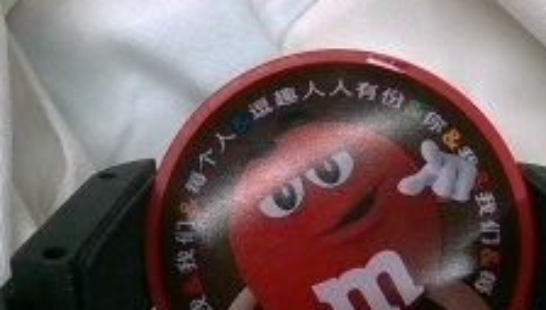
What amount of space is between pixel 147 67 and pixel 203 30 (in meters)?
0.021

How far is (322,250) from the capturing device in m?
0.073

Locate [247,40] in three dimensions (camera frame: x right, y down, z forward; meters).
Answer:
(-0.008, -0.036, 0.172)

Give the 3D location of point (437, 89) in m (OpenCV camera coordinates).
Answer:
(0.024, -0.010, 0.077)

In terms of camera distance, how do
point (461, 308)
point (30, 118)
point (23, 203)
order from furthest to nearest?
1. point (30, 118)
2. point (23, 203)
3. point (461, 308)

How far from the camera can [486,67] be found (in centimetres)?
16.1

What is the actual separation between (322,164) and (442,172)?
0.056 feet

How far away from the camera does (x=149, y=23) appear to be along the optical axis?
173 millimetres

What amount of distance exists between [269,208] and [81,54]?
125 millimetres

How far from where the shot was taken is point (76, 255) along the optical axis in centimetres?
6.8

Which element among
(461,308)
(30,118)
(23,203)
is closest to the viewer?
(461,308)

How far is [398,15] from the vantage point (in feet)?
0.551

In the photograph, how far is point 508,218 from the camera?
0.241ft

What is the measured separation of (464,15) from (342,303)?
12.1 cm

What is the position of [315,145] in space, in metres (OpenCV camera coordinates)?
(0.006, -0.001, 0.076)

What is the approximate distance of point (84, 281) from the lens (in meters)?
0.067

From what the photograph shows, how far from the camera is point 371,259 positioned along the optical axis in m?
0.072

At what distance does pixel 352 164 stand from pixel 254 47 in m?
0.105

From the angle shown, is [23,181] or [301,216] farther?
[23,181]

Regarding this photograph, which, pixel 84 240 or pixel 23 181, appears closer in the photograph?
pixel 84 240

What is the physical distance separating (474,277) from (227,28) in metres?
0.124

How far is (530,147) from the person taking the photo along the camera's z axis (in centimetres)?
15.3

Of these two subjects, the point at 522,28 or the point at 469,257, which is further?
the point at 522,28
